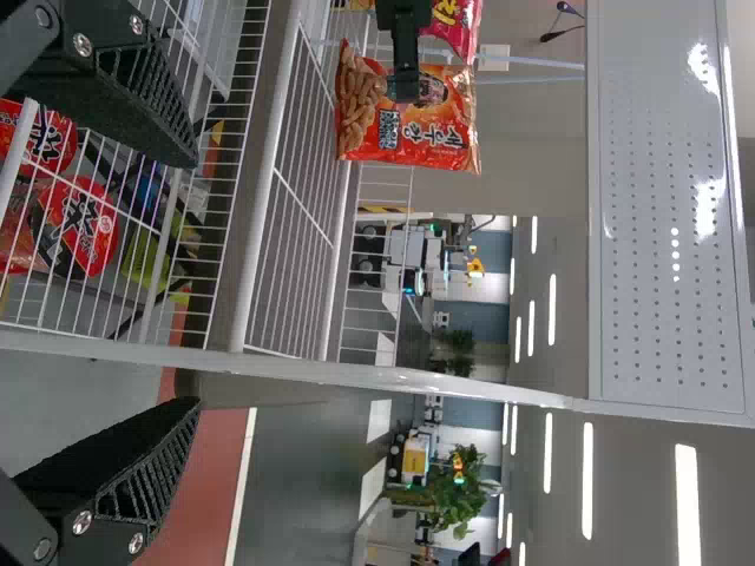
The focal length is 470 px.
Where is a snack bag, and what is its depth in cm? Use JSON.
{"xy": [431, 132], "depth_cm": 64.3}
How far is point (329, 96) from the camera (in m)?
0.600
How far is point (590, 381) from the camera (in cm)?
56.9
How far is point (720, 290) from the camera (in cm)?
57.9
